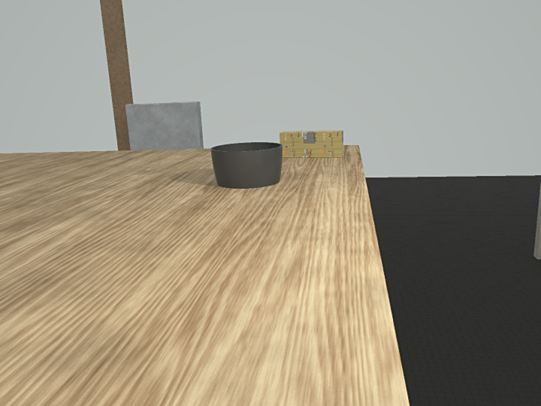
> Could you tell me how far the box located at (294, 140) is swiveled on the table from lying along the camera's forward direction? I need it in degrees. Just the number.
74
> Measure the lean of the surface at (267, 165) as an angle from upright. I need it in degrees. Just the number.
6
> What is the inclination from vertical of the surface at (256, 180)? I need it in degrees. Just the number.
10
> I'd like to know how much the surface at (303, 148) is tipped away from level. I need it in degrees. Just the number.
90
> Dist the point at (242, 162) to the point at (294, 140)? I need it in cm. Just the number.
27
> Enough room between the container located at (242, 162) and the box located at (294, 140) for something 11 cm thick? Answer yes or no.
Yes
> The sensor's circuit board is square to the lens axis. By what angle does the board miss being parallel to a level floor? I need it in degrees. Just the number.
76
